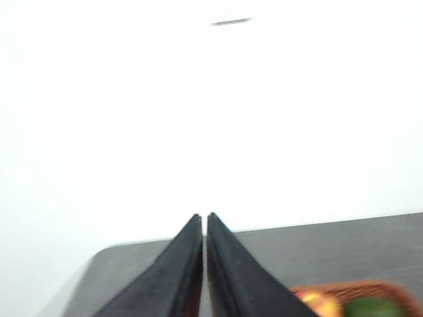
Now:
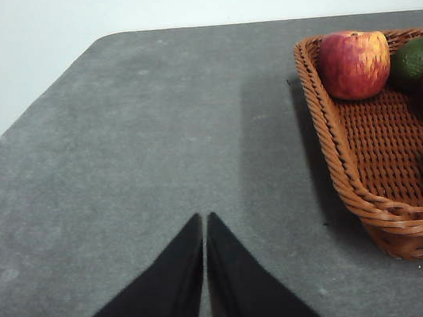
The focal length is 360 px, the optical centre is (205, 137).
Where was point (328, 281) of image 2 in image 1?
out of view
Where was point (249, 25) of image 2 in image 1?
hidden
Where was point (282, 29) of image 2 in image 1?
[247, 245]
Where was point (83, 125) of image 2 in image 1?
out of view
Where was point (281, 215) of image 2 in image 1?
out of view
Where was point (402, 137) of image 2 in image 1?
out of view
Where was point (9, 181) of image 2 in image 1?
out of view
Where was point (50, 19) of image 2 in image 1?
[44, 244]
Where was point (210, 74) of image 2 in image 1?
hidden
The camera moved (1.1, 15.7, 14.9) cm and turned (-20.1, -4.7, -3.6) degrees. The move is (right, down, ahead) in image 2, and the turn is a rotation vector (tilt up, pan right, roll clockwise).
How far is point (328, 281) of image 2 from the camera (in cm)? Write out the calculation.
Match in image 1: out of view, so can't triangulate
Estimated depth ≈ 22.9 cm
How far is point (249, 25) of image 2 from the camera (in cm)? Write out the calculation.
Match in image 1: hidden, so can't triangulate
Estimated depth ≈ 70.2 cm
